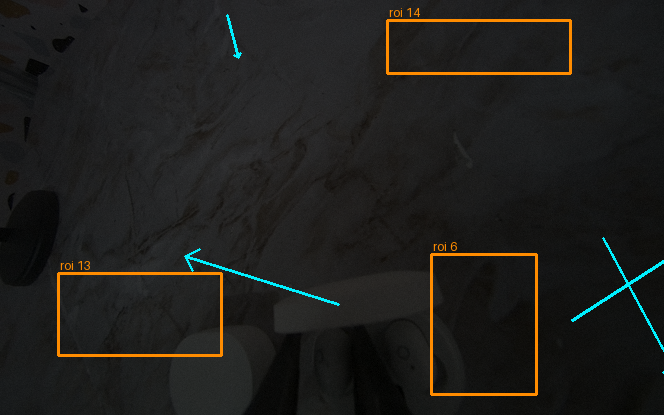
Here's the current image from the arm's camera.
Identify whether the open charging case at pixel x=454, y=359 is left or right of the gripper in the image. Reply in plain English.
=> Right, that's it.
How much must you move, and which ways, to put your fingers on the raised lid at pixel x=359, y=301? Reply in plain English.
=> Estimate: 1.0 cm to the right, 3.4 cm up and 1.4 cm back.
